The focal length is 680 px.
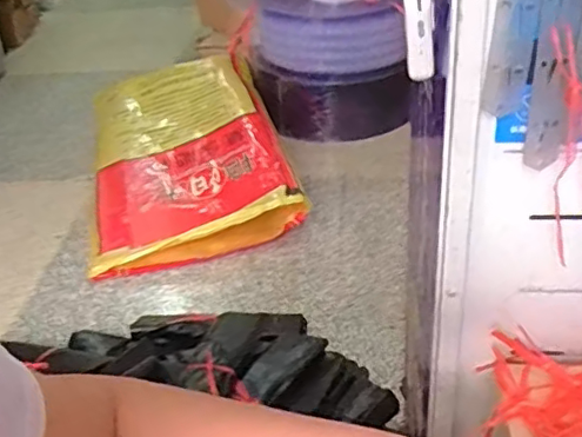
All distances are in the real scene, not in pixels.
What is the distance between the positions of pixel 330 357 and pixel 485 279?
49.4 centimetres

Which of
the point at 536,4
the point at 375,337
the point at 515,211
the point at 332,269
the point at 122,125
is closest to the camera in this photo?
the point at 536,4

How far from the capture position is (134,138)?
1904 millimetres

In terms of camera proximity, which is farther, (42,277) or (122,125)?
(122,125)

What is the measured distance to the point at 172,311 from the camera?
57.04 inches

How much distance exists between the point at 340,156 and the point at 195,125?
1.383 ft

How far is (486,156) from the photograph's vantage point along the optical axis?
1.831ft

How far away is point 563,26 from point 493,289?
0.255m

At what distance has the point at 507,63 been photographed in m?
0.495

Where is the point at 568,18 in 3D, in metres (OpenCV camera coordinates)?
(0.193, -0.139, 0.469)

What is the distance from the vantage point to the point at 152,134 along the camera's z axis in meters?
1.903

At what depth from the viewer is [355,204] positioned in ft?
5.752

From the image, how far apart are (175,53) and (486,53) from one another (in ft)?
7.777

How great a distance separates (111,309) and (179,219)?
27.7cm

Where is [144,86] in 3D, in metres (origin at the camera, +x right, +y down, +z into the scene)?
(-0.434, -0.389, 1.994)

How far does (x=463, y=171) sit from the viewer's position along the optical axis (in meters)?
0.557

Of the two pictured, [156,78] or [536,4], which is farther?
[156,78]

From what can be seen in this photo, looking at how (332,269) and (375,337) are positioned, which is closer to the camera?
(375,337)

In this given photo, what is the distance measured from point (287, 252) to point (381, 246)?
0.712 feet

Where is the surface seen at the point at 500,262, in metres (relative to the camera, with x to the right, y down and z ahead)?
(0.190, 0.039, 0.619)

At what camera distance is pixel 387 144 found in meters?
1.946

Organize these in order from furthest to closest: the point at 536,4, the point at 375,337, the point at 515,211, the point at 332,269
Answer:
the point at 332,269 > the point at 375,337 > the point at 515,211 > the point at 536,4

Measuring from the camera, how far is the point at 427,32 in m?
0.561
